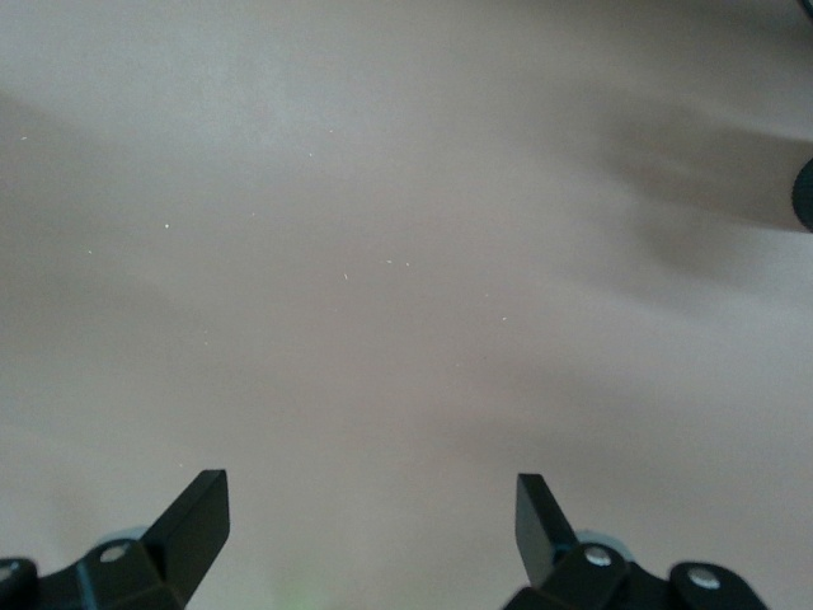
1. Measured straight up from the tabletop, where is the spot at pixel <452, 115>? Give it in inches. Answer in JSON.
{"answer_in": 0.0}
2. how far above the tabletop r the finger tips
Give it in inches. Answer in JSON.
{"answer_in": 16.7}
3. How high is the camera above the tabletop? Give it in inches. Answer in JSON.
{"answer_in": 22.6}
